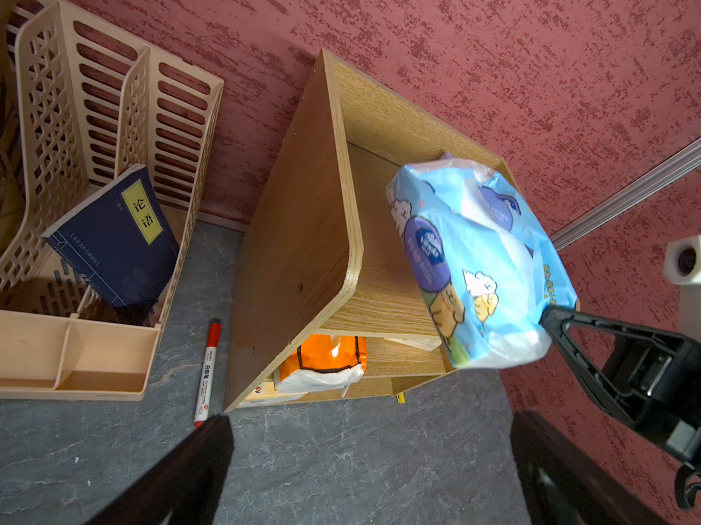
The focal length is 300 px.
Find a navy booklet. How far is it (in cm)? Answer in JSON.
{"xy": [114, 239], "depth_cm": 37.0}
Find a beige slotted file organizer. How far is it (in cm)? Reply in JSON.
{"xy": [30, 340], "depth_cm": 34.7}
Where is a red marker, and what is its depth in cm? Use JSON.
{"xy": [205, 370], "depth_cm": 44.8}
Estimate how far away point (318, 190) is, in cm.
24.9
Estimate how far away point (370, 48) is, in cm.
40.6
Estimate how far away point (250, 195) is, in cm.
59.6
